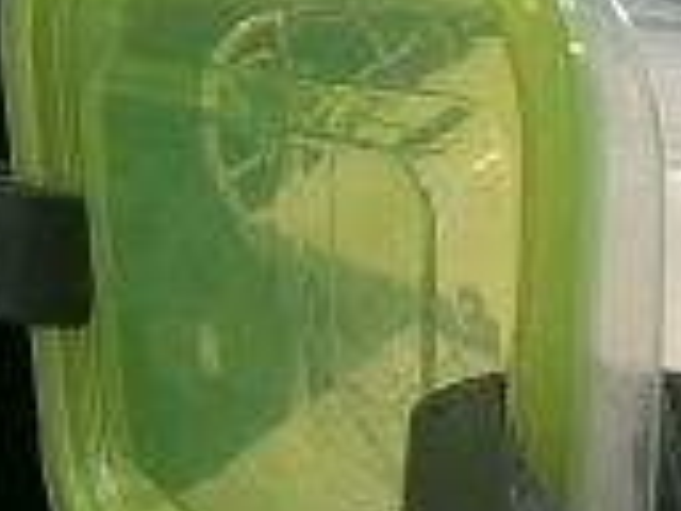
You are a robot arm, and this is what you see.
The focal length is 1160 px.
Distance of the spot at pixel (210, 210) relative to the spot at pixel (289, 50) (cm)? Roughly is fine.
roughly 4 cm
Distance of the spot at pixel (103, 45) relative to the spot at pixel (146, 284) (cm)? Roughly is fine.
roughly 4 cm
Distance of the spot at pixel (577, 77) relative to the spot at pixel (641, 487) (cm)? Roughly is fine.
roughly 3 cm
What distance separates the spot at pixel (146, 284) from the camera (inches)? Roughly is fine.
roughly 8 in
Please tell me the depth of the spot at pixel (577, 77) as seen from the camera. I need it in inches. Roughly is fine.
roughly 3 in
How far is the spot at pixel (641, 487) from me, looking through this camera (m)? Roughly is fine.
roughly 0.09 m
